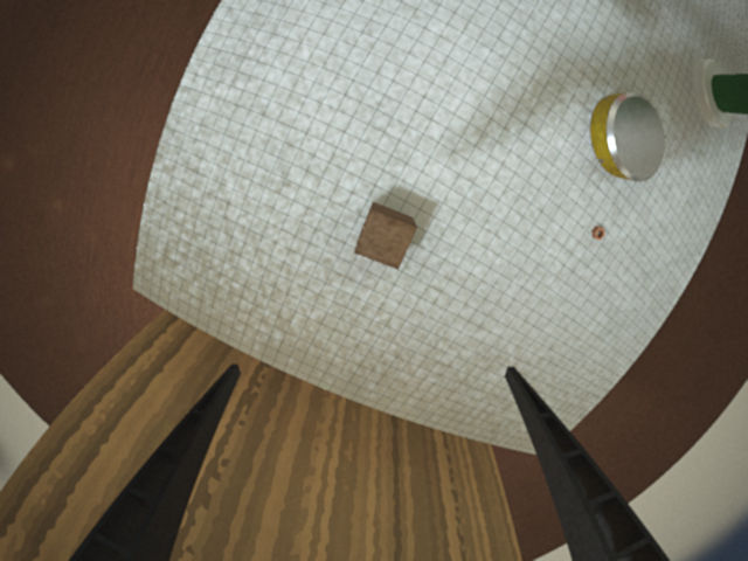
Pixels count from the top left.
[request] sideways + vertical offset from gripper axis to the nut at (x=595, y=233)
[reply] Right 0.220 m; up 0.018 m
[request] What lateral and vertical jog brings the TCP onto the line toward the cube at (x=386, y=235)?
[reply] Right 0.009 m; up 0.015 m
[request] Which is closer to the hand's fingertips, pixel (x=494, y=416) or pixel (x=313, y=368)?
[reply] Pixel (x=313, y=368)
